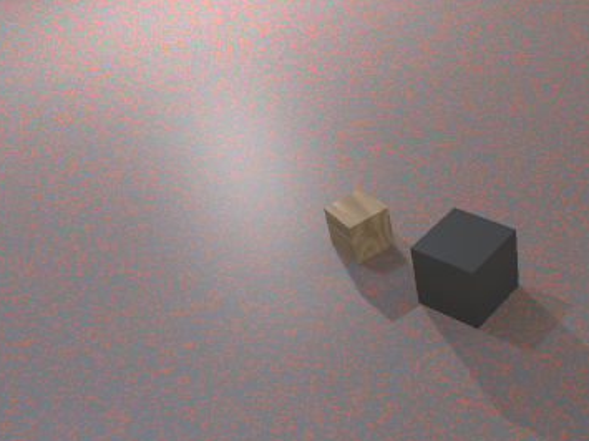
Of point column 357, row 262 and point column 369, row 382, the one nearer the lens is point column 369, row 382.
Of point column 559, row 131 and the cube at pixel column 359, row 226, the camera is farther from point column 559, row 131.
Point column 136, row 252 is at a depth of 0.804 meters.
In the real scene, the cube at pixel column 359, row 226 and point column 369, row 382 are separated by 0.143 meters, point to point.
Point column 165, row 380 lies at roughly 0.665 meters from the camera.
